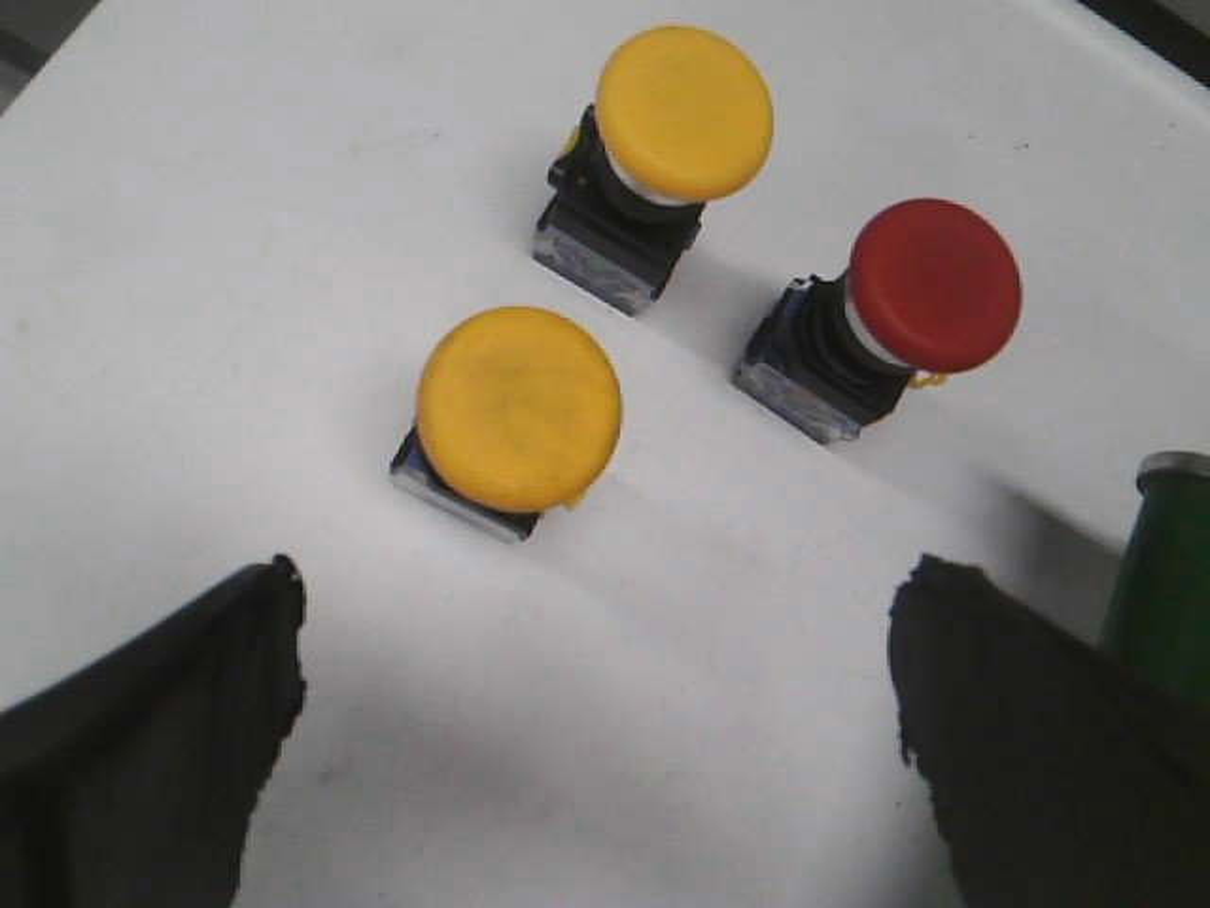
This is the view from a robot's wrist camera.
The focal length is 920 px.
the green cylinder camera distance = 199 millimeters
the large yellow button at (518, 411) - width = 37 millimeters
lens-to-large yellow button at (518, 411) distance = 168 millimeters
